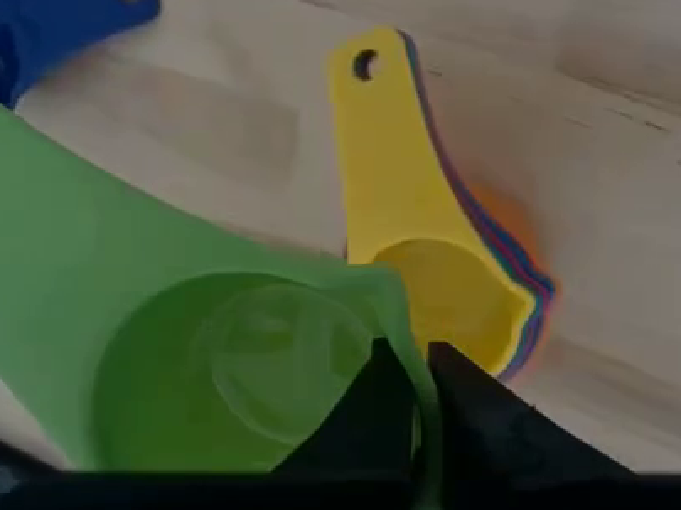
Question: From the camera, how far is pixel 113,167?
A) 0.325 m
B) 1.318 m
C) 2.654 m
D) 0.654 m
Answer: A)

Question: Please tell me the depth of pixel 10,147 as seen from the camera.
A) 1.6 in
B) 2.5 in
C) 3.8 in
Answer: C)

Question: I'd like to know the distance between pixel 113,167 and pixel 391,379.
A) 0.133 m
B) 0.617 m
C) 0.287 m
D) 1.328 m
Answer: C)

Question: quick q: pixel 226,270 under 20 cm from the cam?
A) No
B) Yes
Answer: B)

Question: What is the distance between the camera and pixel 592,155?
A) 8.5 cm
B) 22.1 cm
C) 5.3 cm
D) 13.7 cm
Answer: B)

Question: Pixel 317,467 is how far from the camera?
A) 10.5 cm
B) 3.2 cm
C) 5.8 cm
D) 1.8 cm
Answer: C)

